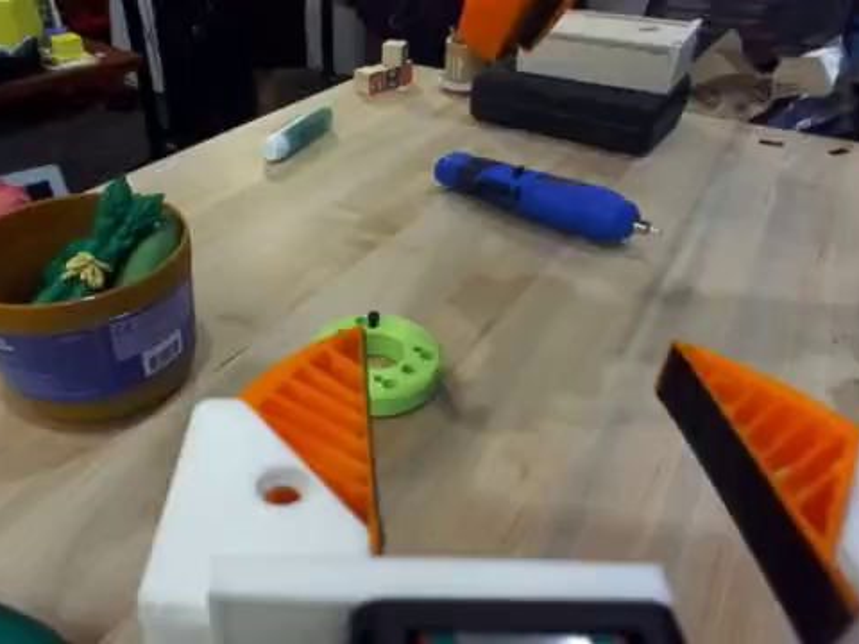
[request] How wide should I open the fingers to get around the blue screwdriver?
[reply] Looks like 43 mm.
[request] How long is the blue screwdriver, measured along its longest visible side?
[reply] Best guess, 220 mm.
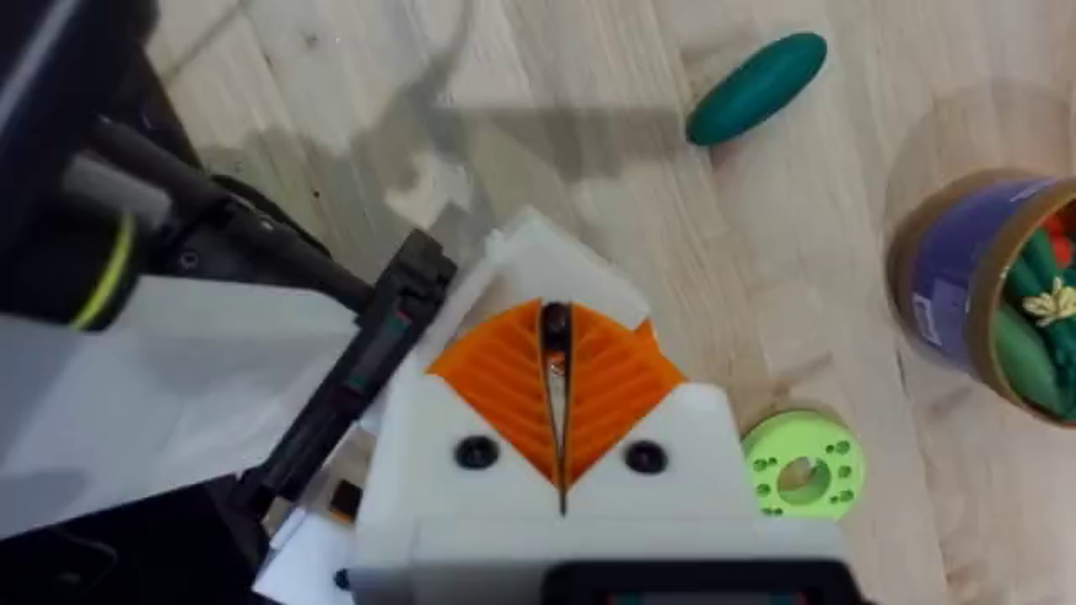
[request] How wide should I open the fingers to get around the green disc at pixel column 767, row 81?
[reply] Looks like 33 mm.
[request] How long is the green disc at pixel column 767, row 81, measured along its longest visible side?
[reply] Best guess, 90 mm.
